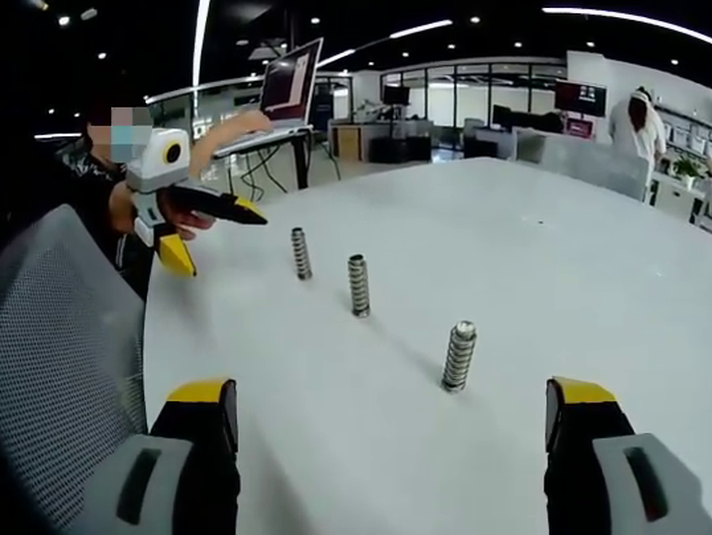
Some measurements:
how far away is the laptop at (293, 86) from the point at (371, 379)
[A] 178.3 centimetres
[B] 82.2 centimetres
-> [B]
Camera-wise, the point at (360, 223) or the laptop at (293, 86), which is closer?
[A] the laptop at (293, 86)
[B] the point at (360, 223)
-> [B]
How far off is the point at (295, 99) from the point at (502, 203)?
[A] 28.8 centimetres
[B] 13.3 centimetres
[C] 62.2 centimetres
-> [C]
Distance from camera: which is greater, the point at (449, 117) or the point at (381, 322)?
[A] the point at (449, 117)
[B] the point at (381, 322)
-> [A]
